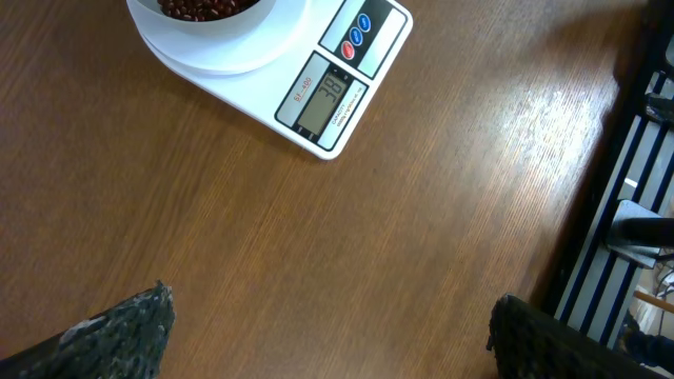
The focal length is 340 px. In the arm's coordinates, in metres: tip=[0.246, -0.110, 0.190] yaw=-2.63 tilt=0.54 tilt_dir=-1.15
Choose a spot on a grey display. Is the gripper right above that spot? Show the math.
Grey display: at (331, 91)
Spot straight below the gripper: (324, 248)
Error right in the picture ≈ 0.005 m
Error up in the picture ≈ 0.133 m
Picture right, in the arm's axes = (cos(yaw), sin(yaw)) = (cos(-2.63), sin(-2.63)) = (-0.872, -0.490)
Picture up, in the arm's axes = (-sin(yaw), cos(yaw)) = (0.490, -0.872)
Move = error right * picture right + error up * picture up = 0.005 * (-0.872, -0.490) + 0.133 * (0.490, -0.872) = (0.061, -0.118) m
Target = tip + move = (0.246, -0.110) + (0.061, -0.118) = (0.307, -0.228) m
Length of the move = sqrt(0.061^2 + (-0.118)^2) = 0.133 m
Lined up (within 0.02 m)? 0.133 >= 0.02, so no
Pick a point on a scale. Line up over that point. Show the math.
Scale: at (293, 58)
Spot straight below the gripper: (324, 248)
Error right in the picture ≈ -0.027 m
Error up in the picture ≈ 0.158 m
Picture right, in the arm's axes = (cos(yaw), sin(yaw)) = (cos(-2.63), sin(-2.63)) = (-0.872, -0.490)
Picture up, in the arm's axes = (-sin(yaw), cos(yaw)) = (0.490, -0.872)
Move = error right * picture right + error up * picture up = -0.027 * (-0.872, -0.490) + 0.158 * (0.490, -0.872) = (0.101, -0.125) m
Target = tip + move = (0.246, -0.110) + (0.101, -0.125) = (0.347, -0.235) m
Length of the move = sqrt(0.101^2 + (-0.125)^2) = 0.161 m
Lined up before moving (within 0.02 m)? 0.161 >= 0.02, so no
